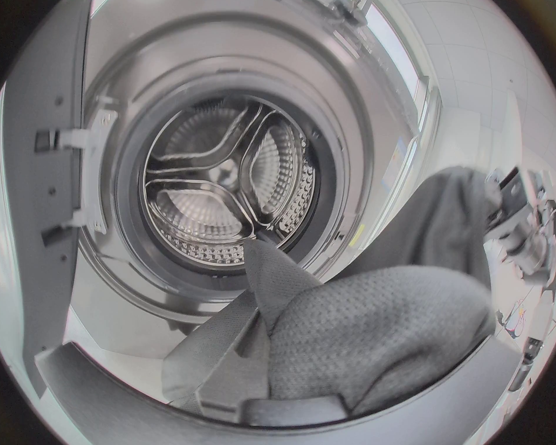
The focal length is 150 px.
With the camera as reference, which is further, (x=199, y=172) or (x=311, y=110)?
(x=199, y=172)

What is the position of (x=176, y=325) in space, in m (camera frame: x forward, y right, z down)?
(0.212, -0.185, 0.191)

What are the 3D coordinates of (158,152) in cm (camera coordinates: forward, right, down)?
(31.7, -31.9, -18.7)

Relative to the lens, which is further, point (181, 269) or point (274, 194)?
point (274, 194)

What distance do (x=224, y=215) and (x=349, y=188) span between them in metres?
0.372

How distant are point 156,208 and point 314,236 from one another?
1.406 feet

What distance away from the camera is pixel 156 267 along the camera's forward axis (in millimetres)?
164

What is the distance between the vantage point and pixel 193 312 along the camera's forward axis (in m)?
0.223

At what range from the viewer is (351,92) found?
159 millimetres

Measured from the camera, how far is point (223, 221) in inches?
18.69

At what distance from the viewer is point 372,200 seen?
0.283 metres

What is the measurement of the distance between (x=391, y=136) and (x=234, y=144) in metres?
0.377

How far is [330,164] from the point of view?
0.214 metres

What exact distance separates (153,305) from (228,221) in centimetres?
33.3

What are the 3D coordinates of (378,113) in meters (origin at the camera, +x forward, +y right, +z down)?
(0.188, 0.166, -0.180)

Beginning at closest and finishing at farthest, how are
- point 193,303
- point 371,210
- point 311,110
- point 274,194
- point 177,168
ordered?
point 311,110 < point 193,303 < point 371,210 < point 177,168 < point 274,194

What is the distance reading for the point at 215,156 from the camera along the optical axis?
377 mm

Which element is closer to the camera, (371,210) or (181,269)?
(181,269)

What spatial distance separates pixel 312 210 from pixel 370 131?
0.177 metres

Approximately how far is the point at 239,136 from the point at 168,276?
37.9 cm

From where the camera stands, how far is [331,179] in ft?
0.747

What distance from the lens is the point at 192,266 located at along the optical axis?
242 millimetres

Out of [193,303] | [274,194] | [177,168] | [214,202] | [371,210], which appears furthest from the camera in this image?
[274,194]
